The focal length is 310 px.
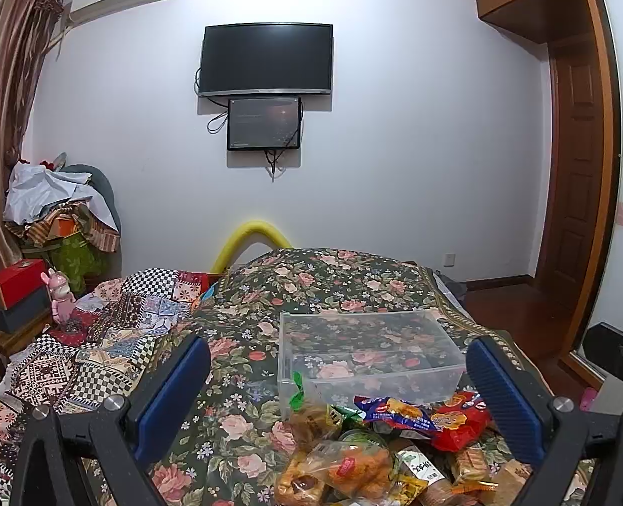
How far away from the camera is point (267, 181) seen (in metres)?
1.675

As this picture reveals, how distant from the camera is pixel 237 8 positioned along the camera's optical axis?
1.328 metres

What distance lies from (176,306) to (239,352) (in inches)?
27.22

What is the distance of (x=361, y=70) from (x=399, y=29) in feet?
1.323

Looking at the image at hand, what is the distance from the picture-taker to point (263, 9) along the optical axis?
53.05 inches

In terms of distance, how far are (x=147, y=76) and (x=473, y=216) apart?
227.9 centimetres

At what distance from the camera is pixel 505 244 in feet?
6.554

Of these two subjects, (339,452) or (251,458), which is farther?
(251,458)

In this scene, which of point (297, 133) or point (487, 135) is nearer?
point (297, 133)

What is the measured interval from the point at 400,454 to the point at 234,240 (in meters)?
1.565

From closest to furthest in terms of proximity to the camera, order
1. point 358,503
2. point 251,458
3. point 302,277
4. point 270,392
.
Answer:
point 358,503
point 251,458
point 270,392
point 302,277

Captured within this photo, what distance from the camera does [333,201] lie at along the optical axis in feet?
5.750

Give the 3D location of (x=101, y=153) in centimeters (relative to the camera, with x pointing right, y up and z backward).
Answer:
(-129.7, 59.1, -148.6)

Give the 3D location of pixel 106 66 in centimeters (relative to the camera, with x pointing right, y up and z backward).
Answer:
(-130.3, 113.0, -132.4)

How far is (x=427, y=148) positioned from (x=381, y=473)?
5.980 ft

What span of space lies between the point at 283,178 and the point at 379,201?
0.576 metres

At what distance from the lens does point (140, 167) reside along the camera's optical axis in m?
1.553

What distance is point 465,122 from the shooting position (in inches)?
65.88

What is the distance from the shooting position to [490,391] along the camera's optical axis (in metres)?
0.087

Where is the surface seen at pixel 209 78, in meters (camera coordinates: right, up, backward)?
(-0.563, 0.920, -1.395)

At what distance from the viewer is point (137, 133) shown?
149.0cm

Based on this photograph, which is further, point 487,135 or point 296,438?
point 487,135

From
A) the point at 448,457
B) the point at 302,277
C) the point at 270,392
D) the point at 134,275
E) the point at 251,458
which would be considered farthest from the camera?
the point at 134,275
